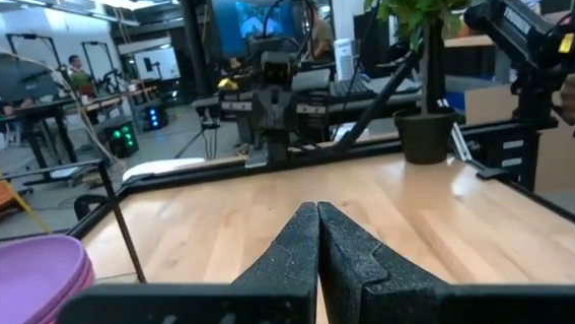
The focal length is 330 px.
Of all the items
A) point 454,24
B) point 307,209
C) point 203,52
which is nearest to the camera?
point 307,209

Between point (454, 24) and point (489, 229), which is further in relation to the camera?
point (454, 24)

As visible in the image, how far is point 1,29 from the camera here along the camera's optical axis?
13.922 feet

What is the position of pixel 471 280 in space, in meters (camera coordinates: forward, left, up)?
(0.331, -0.187, -0.121)

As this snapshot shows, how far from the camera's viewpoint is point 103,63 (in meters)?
4.810

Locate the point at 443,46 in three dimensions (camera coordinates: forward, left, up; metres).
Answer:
(0.647, -0.308, 0.228)

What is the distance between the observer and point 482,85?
218.2 cm

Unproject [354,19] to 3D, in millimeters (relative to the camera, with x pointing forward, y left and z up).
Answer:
(4245, -861, 1832)

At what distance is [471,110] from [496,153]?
1532 mm

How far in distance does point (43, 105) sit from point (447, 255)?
4645 millimetres

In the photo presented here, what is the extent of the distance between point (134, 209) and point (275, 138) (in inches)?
13.25

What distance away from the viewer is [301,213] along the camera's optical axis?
0.097 metres

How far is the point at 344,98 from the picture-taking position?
3.392ft

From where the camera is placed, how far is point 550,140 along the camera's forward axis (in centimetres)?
186.7

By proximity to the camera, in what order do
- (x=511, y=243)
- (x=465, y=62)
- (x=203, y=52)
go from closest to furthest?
(x=511, y=243) < (x=203, y=52) < (x=465, y=62)

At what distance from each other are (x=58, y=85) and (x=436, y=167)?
468.3 centimetres

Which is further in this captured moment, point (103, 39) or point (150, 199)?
point (103, 39)

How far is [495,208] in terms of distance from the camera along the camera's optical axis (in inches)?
18.14

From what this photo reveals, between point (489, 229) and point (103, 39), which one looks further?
point (103, 39)

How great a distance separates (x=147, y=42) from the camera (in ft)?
16.205

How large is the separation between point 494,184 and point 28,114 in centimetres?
467.9

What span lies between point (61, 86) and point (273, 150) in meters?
4.406

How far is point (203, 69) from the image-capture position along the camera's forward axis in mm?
1040
